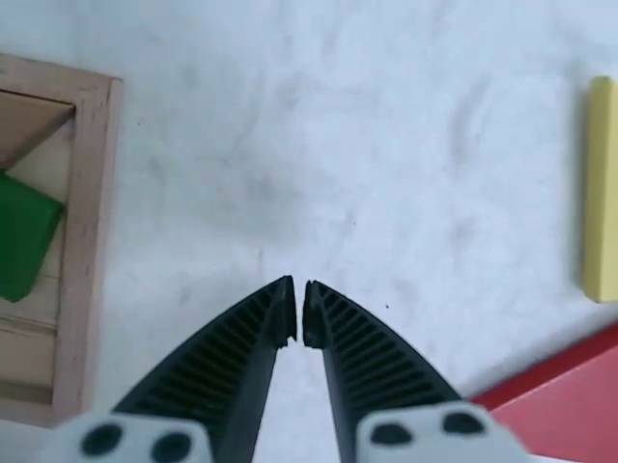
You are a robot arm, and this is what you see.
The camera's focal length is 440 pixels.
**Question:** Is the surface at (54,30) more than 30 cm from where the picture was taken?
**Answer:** no

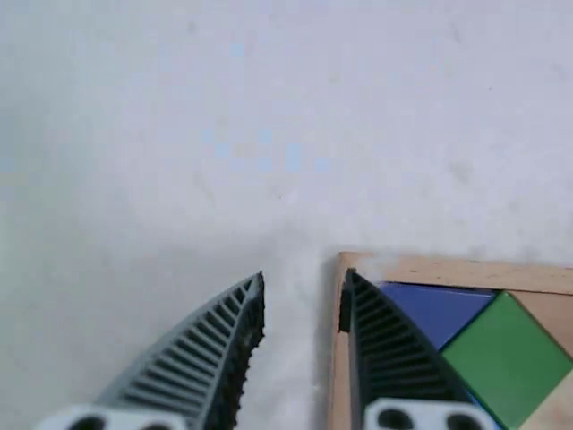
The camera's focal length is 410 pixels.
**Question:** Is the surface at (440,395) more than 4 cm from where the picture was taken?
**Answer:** yes

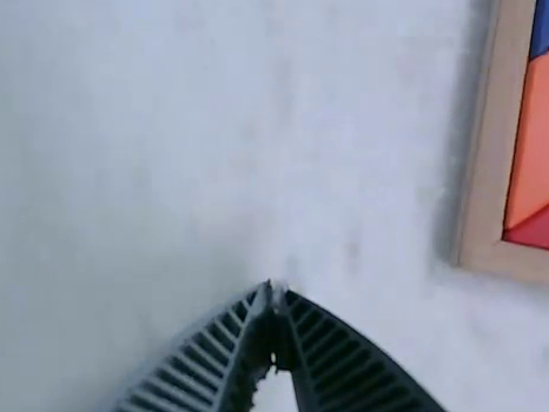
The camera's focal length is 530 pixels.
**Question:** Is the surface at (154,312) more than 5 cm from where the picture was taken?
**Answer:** yes

